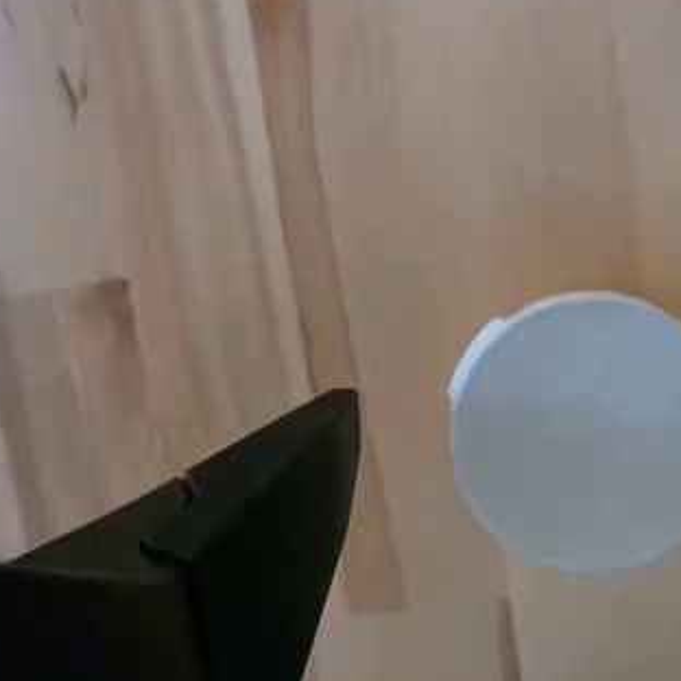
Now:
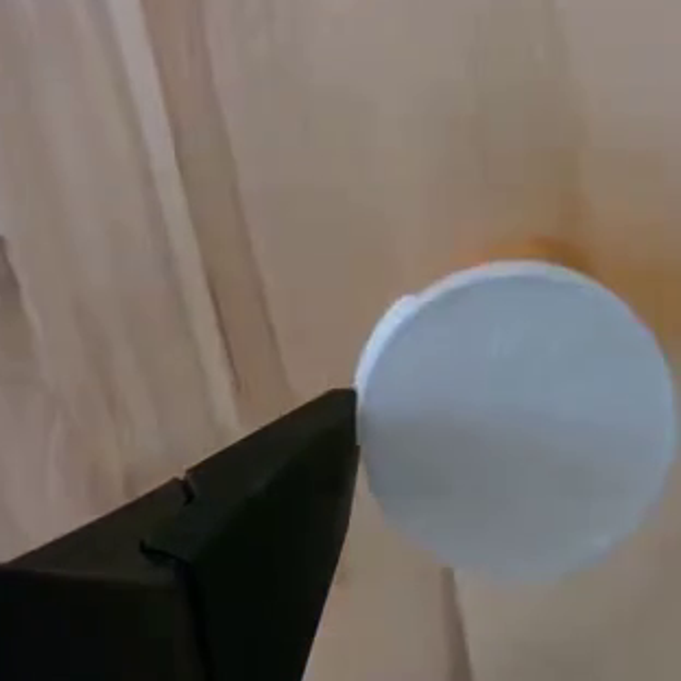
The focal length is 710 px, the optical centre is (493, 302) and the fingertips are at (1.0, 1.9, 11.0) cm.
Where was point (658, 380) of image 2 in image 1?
out of view
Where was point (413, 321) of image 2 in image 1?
[502, 340]
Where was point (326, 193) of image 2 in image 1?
[409, 247]
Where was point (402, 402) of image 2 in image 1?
[493, 419]
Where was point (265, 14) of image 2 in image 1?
[365, 96]
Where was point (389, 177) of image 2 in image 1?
[466, 236]
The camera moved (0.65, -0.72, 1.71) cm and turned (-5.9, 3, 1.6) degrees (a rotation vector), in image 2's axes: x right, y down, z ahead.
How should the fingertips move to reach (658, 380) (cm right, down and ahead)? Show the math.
In image 1: out of view, so can't triangulate
Estimated depth ≈ 10.1 cm
Right of the camera = (x - centre x) * depth / focal length = (658 - 493) * 10.1 / 710 = 2.3 cm
Down from the camera = (y - centre y) * depth / focal length = (380 - 302) * 10.1 / 710 = 1.1 cm
From the fingertips = (right, down, depth) - fingertips = (2.3, 1.1, 10.1) - (1.0, 1.9, 11.0) = (1.3, -0.8, -0.9) cm
Between the fingers? maybe
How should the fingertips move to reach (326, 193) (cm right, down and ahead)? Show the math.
In image 1: (409, 247)
Lens distortion: small
Without the rotation = (409, 247) rotated by (5.9, -3, -1.6) degrees = (367, 175)
Disparity in x = 367 - 326 = 41 px
Pixels from centre = 367 - 493 = -126 px
Depth = (focal length * move right - pixels from centre * move ahead) / disparity = (710 * 0.65 - (-126) * 1.71) / 41 = (461.5 - (-215.46)) / 41 = 676.96 / 41 = 16.5 cm
Right of the camera = (x - centre x) * depth / focal length = (326 - 493) * 16.5 / 710 = -3.9 cm
Down from the camera = (y - centre y) * depth / focal length = (193 - 302) * 16.5 / 710 = -2.5 cm
From the fingertips = (right, down, depth) - fingertips = (-3.9, -2.5, 16.5) - (1.0, 1.9, 11.0) = (-4.9, -4.4, 5.5) cm
Between the fingers? no
